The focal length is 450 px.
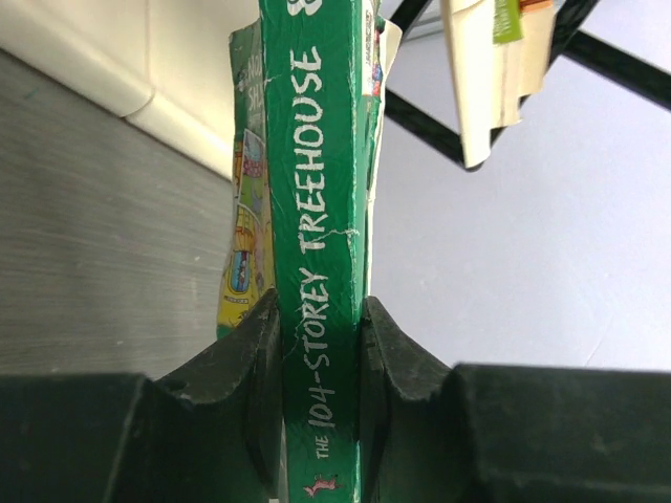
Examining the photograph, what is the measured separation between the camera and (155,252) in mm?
302

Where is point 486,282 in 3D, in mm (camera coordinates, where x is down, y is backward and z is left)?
(44, -651, -216)

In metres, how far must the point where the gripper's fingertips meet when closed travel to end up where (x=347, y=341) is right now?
0.034

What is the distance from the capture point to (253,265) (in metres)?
0.163

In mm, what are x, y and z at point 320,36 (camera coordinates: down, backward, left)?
(-45, -95, 3)

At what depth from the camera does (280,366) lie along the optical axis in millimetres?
118

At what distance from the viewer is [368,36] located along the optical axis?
0.358 feet

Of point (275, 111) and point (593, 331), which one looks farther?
point (593, 331)

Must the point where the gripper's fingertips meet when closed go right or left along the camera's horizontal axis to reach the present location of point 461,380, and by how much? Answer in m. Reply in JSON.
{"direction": "right", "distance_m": 0.016}

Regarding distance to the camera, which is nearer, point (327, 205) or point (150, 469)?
point (150, 469)

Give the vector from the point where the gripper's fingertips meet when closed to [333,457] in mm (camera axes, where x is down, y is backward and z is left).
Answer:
(40, 21, -5)

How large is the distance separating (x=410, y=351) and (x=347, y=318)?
0.076 feet

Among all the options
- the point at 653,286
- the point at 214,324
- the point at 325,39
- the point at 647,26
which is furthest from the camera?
the point at 647,26

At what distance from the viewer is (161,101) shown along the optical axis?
28.8cm

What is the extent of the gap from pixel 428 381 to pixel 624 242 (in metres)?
0.644

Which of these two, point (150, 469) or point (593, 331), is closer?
point (150, 469)

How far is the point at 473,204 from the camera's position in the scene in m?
0.672

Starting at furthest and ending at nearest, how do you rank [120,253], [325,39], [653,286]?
1. [653,286]
2. [120,253]
3. [325,39]

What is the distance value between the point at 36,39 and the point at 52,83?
0.031m

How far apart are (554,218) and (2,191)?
0.631 meters

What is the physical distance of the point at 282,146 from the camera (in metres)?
0.103

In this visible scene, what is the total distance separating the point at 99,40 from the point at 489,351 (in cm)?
58.2

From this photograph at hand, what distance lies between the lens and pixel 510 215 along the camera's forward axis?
65.5 centimetres

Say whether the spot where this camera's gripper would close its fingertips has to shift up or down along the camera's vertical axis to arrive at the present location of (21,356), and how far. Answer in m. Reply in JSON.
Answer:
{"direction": "down", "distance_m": 0.029}

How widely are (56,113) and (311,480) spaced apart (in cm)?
22.8

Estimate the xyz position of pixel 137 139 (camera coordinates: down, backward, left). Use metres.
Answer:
(-0.075, -0.300, 0.133)

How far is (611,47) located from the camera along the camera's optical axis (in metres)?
0.425
